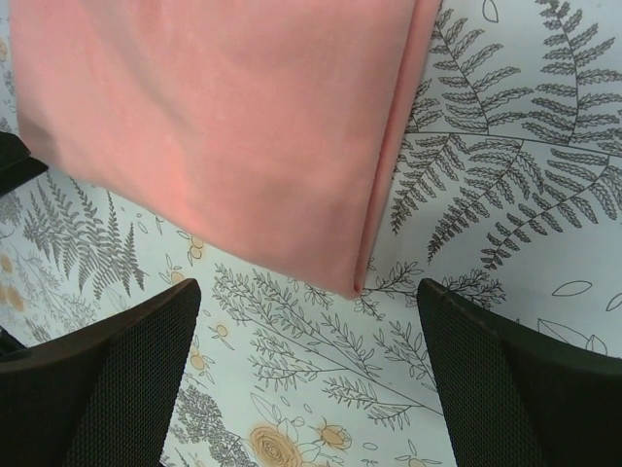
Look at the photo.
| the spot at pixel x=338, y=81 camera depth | 13.6 centimetres |
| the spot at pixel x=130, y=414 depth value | 9.2 centimetres |
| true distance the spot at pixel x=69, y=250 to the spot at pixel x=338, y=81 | 26.9 centimetres |
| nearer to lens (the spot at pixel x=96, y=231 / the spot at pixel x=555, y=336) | The spot at pixel x=555, y=336 |
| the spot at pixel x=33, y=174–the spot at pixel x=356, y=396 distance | 27.0 centimetres |
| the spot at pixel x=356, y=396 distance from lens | 19.9 centimetres |
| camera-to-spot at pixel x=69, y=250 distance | 30.1 centimetres |
